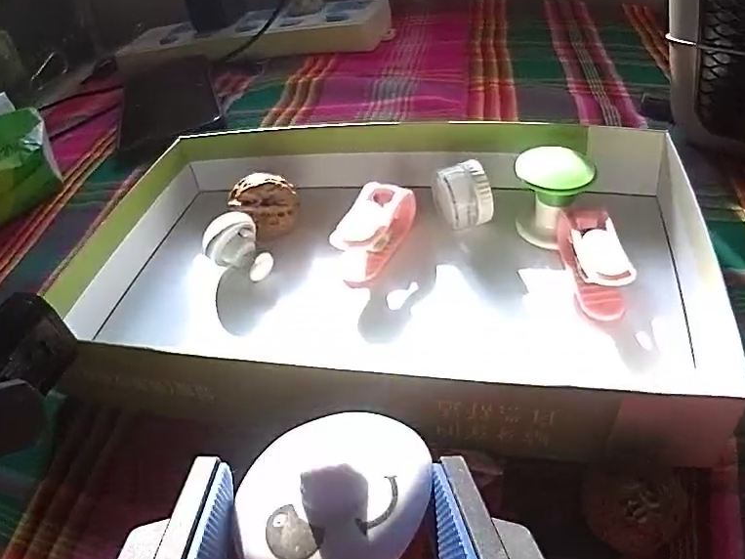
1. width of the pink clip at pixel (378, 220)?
2.5 cm
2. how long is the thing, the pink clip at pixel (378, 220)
4.3 cm
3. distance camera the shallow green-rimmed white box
20.8 cm
